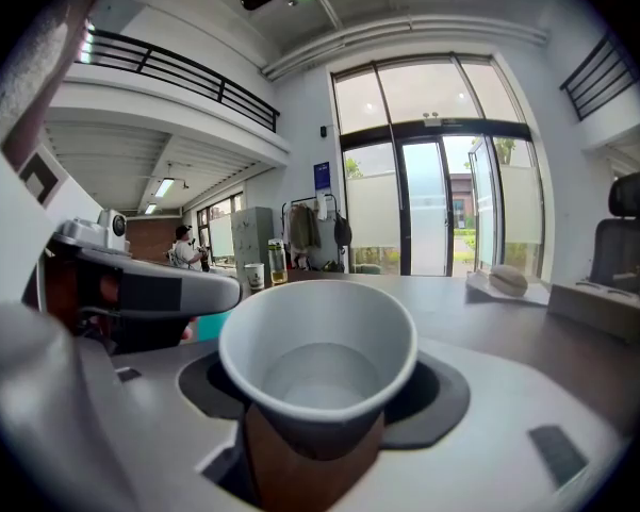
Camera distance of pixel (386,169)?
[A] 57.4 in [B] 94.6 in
B
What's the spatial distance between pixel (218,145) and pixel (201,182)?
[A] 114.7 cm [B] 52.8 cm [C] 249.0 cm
C
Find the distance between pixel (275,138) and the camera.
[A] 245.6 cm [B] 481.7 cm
A
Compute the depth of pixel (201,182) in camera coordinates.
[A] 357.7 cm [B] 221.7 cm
A
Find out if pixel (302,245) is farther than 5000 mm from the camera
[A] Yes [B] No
B
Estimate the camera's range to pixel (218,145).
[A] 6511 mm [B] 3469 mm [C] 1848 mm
C
